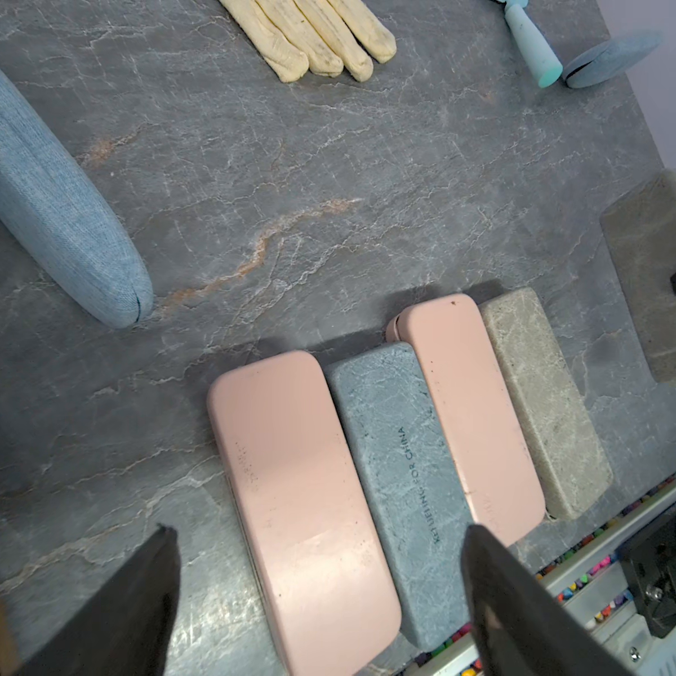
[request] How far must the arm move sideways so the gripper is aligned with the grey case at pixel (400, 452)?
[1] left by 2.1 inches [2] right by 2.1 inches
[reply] 2
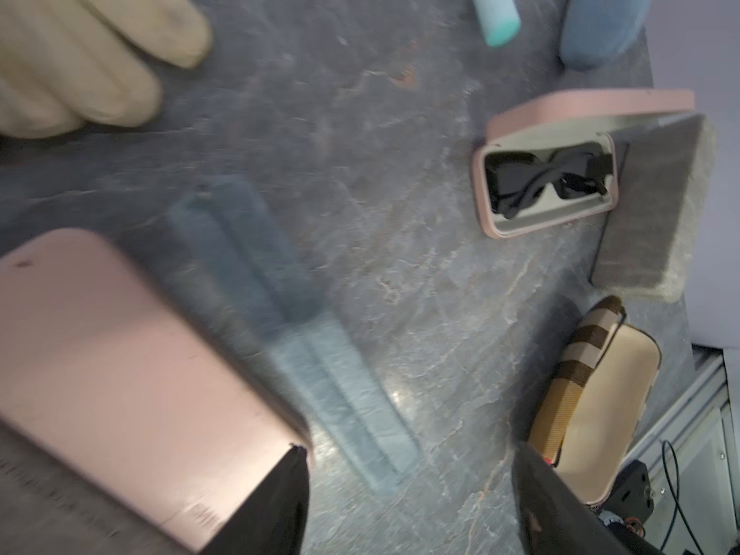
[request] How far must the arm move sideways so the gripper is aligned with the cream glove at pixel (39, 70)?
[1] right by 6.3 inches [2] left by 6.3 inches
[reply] 2
